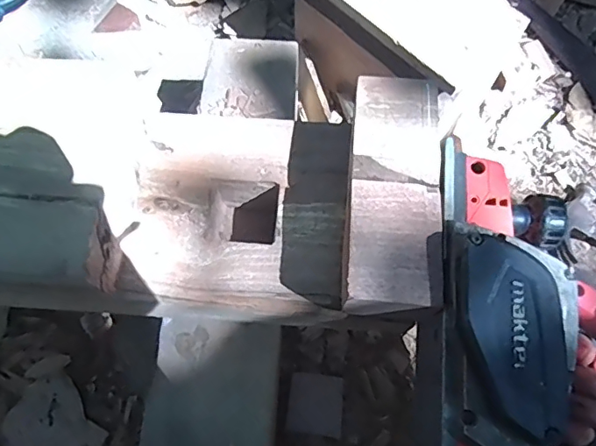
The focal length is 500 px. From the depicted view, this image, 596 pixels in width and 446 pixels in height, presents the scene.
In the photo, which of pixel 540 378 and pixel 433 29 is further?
pixel 433 29

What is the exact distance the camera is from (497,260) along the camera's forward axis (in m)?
0.300

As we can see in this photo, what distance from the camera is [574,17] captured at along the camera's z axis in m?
0.741

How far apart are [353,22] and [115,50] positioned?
0.369m

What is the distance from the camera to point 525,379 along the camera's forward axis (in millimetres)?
284

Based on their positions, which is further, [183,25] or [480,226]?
[183,25]

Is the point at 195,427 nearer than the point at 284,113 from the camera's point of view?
Yes

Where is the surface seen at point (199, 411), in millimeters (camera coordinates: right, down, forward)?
(-80, 153, 407)

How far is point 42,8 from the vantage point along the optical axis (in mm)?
758

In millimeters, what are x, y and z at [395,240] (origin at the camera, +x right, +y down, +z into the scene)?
(64, 12, 330)

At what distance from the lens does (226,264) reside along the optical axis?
0.395 meters

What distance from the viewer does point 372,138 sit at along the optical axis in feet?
1.172

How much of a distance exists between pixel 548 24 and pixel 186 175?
604 mm

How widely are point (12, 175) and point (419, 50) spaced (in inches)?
15.68

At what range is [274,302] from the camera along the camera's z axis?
0.383m

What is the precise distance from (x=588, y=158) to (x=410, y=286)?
470mm

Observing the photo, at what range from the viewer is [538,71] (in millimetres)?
707

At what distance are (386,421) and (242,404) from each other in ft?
0.641

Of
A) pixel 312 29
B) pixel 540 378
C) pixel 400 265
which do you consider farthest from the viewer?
pixel 312 29

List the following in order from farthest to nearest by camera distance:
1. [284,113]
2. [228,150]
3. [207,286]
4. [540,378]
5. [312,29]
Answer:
[312,29], [284,113], [228,150], [207,286], [540,378]

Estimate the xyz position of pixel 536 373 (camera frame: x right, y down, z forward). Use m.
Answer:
(0.135, 0.085, 0.284)

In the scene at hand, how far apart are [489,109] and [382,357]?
365 millimetres

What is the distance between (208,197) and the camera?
0.421 m
